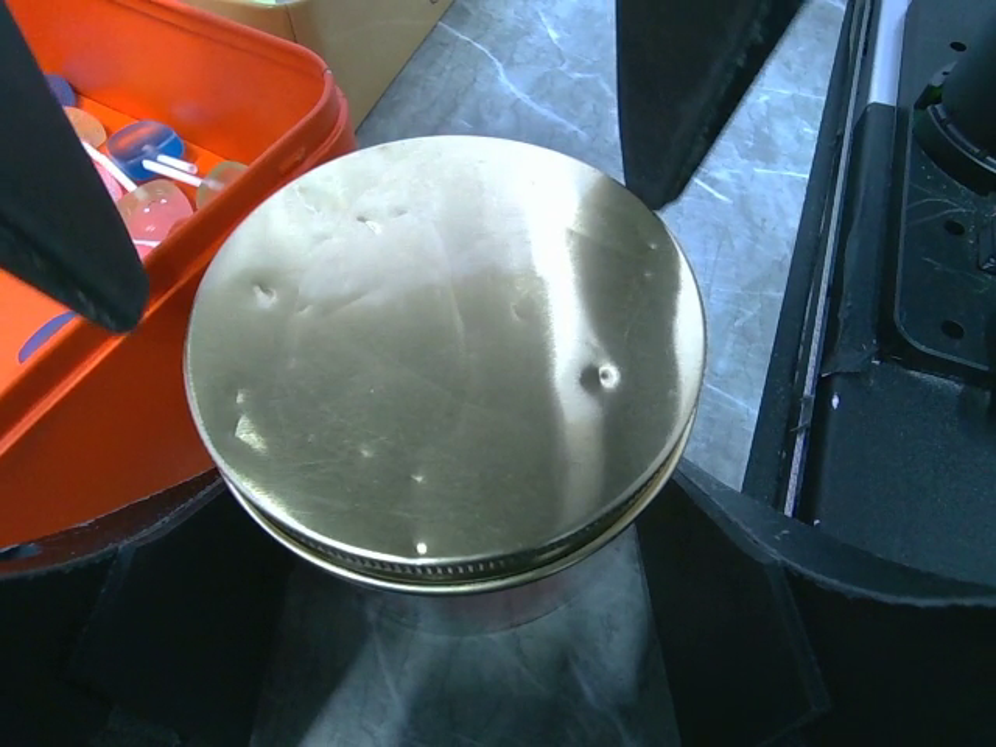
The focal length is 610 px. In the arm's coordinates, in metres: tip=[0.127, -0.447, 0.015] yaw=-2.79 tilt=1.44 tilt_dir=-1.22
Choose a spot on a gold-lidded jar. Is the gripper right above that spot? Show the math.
Gold-lidded jar: at (444, 366)
Going straight down, the gripper lands at: (471, 449)
Gap right in the image ≈ -0.003 m
Gap up in the image ≈ -0.015 m (measured parallel to the ground, though from here the point appears above the landing spot)
Image right, in the arm's axes = (cos(yaw), sin(yaw)) = (cos(-2.79), sin(-2.79)) = (-0.939, -0.344)
Image up, in the arm's axes = (-sin(yaw), cos(yaw)) = (0.344, -0.939)
Move = gap right × image right + gap up × image up = -0.003 × (-0.939, -0.344) + (-0.015) × (0.344, -0.939) = (-0.002, 0.015) m
Goal = tip + move = (0.127, -0.447) + (-0.002, 0.015) = (0.125, -0.432) m
Distance to move = √((-0.002)² + 0.015²) = 0.015 m
Lined up (within 0.02 m)? 0.015 < 0.02, so yes
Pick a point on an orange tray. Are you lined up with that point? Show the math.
Orange tray: at (98, 434)
Going straight down, the gripper lands at: (471, 449)
Gap right in the image ≈ -0.069 m
Gap up in the image ≈ -0.015 m (measured parallel to the ground, though from here the point appears above the landing spot)
Image right, in the arm's axes = (cos(yaw), sin(yaw)) = (cos(-2.79), sin(-2.79)) = (-0.939, -0.344)
Image up, in the arm's axes = (-sin(yaw), cos(yaw)) = (0.344, -0.939)
Move = gap right × image right + gap up × image up = -0.069 × (-0.939, -0.344) + (-0.015) × (0.344, -0.939) = (0.060, 0.038) m
Goal = tip + move = (0.127, -0.447) + (0.060, 0.038) = (0.187, -0.409) m
Distance to move = √(0.060² + 0.038²) = 0.071 m
Lined up (within 0.02 m)? 0.071 ≥ 0.02, so no
